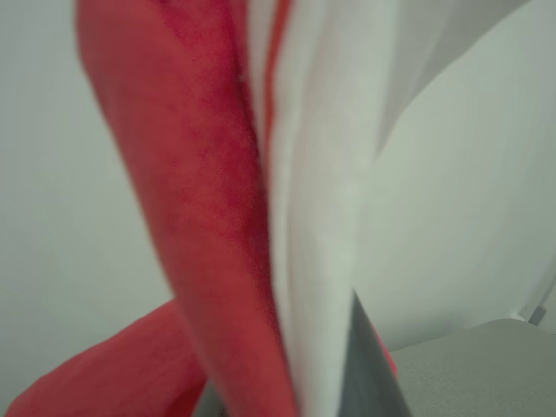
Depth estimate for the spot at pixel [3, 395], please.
36.2 centimetres
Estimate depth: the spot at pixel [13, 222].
28.0 centimetres
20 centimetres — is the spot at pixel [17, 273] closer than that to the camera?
No
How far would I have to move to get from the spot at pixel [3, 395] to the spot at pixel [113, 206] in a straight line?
30.3 centimetres
